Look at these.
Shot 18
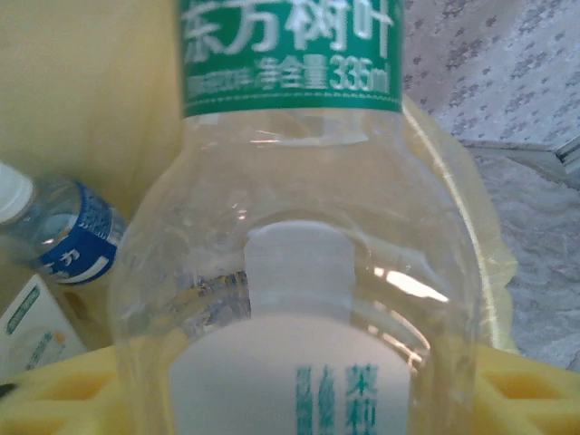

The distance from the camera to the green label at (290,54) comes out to 0.07 m.
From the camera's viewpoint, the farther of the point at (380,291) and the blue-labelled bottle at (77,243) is the blue-labelled bottle at (77,243).
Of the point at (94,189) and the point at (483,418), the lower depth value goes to the point at (483,418).
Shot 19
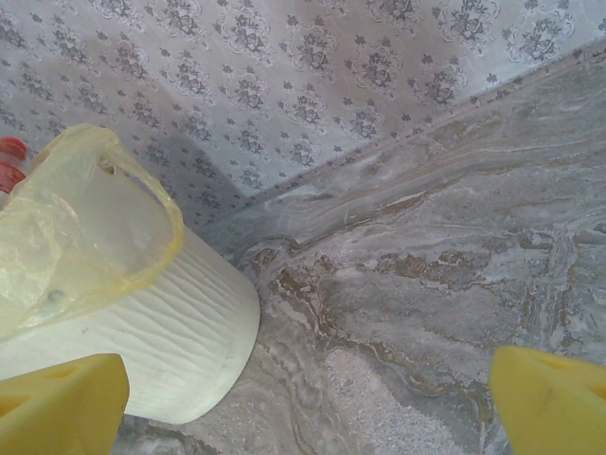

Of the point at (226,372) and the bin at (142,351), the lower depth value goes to the bin at (142,351).
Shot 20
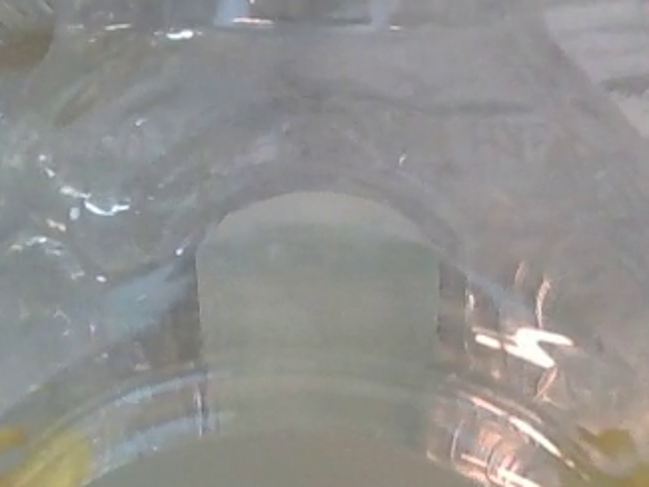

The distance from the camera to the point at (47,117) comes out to 0.14 m.
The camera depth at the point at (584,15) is 0.14 m.
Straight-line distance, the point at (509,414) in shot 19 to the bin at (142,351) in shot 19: 0.36 m.
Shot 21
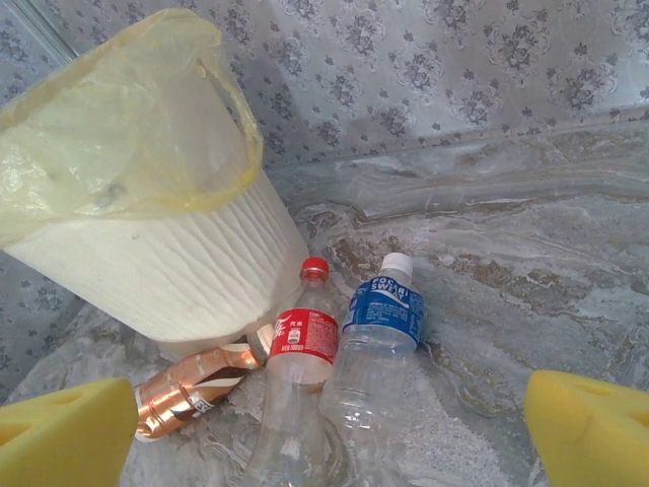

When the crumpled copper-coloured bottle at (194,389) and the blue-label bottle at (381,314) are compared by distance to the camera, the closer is the blue-label bottle.
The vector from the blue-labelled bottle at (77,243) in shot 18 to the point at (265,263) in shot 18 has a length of 0.21 m.
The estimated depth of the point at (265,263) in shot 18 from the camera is 0.06 m.
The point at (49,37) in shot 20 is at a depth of 0.14 m.
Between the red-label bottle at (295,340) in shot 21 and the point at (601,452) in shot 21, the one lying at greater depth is the red-label bottle at (295,340) in shot 21.
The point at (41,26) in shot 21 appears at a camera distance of 0.68 m.
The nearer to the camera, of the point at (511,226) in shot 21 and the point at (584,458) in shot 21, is the point at (584,458) in shot 21.
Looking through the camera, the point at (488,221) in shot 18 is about 0.14 m away.
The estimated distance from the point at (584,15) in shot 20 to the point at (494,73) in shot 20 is 0.02 m.
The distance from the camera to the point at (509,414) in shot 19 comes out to 0.09 m.
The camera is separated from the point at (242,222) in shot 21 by 0.38 m.
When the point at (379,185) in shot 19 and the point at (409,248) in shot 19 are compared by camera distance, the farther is the point at (379,185) in shot 19.
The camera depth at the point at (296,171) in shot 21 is 0.68 m.
